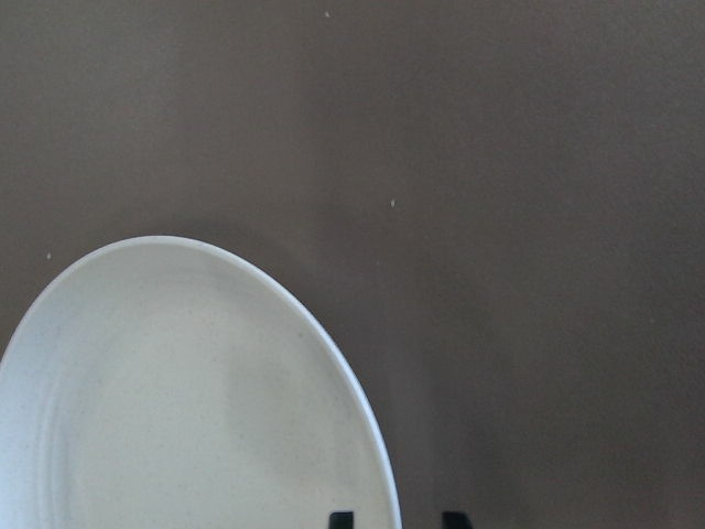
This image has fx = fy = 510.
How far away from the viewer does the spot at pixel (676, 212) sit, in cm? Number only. 14.5
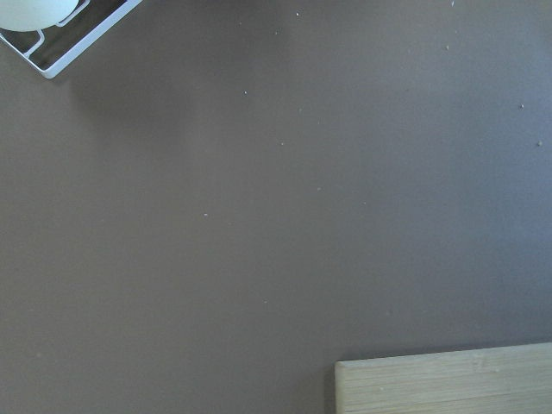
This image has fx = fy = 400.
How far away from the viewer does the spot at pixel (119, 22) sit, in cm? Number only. 40.2
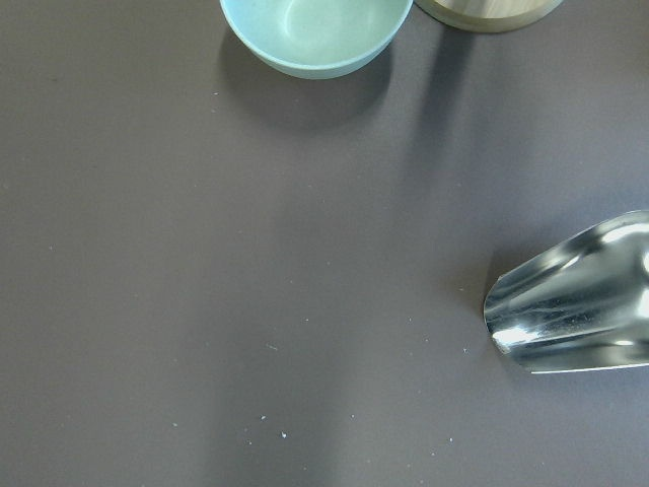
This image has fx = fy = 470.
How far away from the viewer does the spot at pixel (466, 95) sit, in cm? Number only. 35.4
